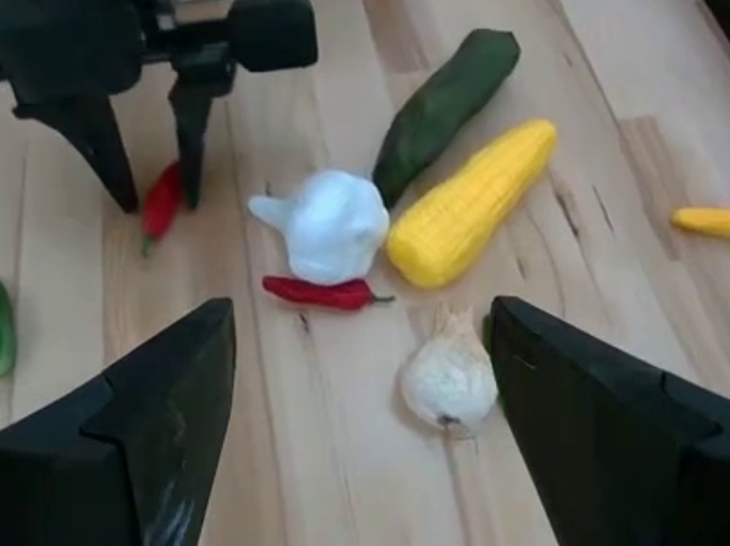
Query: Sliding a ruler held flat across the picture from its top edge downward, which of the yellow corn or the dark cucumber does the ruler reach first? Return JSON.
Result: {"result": "the dark cucumber"}
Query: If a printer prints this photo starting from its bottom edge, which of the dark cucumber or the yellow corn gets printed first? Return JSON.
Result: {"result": "the yellow corn"}
